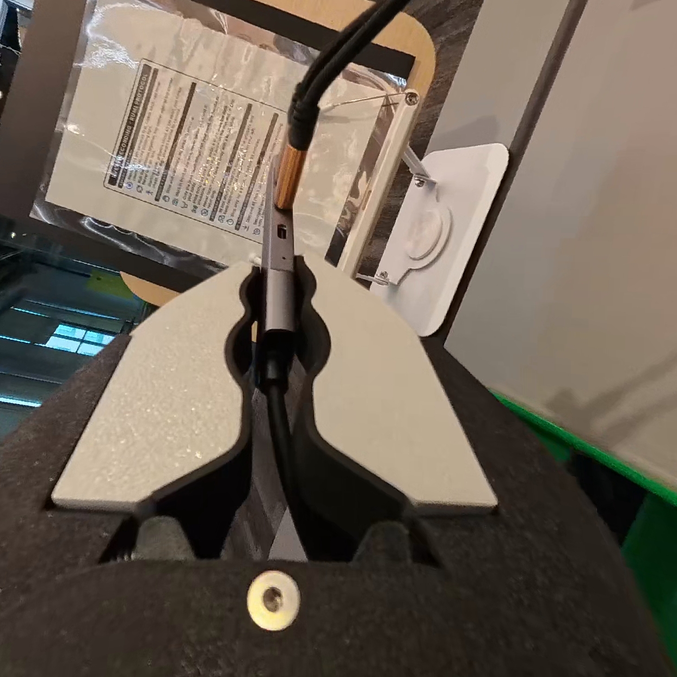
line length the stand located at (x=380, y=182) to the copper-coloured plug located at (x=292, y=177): 28.8 centimetres
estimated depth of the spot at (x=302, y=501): 8.5 centimetres
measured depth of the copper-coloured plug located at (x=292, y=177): 13.0 centimetres
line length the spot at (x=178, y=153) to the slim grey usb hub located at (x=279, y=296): 35.9 centimetres
